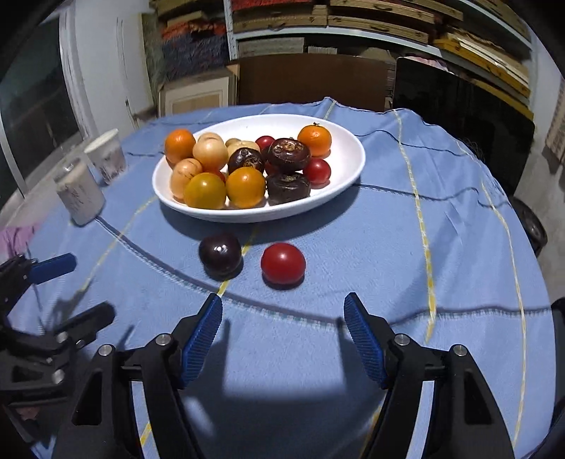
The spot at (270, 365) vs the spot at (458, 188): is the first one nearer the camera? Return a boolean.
true
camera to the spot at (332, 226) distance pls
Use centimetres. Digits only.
19.6
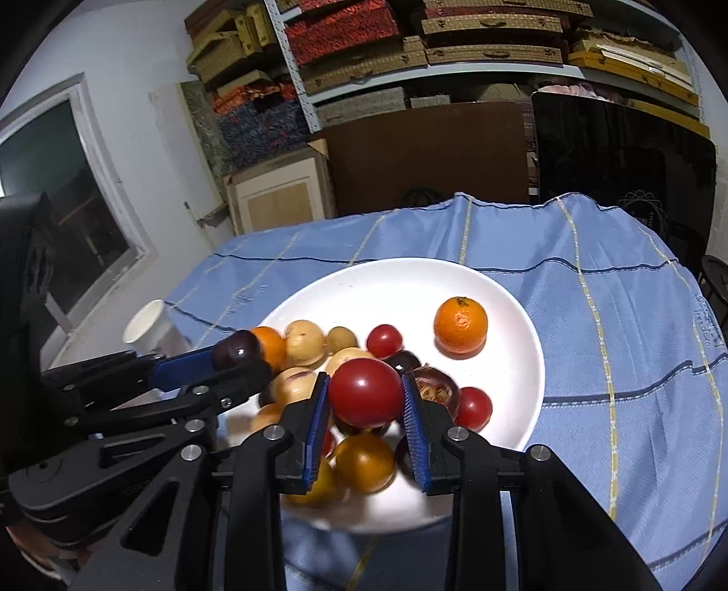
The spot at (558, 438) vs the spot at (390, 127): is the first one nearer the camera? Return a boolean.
true
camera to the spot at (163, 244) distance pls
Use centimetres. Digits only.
109.9
